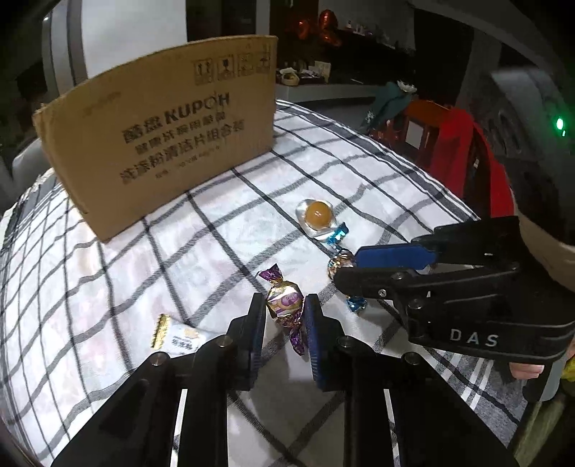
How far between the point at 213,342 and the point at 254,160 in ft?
0.75

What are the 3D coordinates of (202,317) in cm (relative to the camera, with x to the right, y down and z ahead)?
(-5.7, 5.0, 14.0)

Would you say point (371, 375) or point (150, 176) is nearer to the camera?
point (371, 375)

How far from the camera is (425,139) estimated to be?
1.412 feet

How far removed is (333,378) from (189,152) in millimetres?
211

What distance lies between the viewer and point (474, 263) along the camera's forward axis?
0.10 meters

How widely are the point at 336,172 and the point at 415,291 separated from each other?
19.2 centimetres

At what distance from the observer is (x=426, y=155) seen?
451mm

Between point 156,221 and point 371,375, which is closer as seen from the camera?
point 371,375

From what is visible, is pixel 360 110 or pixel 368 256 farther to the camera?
pixel 360 110

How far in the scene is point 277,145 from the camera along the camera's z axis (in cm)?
28.2

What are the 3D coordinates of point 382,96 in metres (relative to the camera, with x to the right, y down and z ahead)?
(0.231, -0.347, 0.397)

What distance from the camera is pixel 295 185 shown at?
228 millimetres

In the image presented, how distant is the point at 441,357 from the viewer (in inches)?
4.74

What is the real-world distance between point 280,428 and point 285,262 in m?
0.12

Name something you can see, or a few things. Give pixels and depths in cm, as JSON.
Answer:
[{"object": "purple candy", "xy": [283, 304], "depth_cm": 12.1}]

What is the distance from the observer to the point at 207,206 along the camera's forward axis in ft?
0.67

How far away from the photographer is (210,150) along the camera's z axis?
7.97 inches
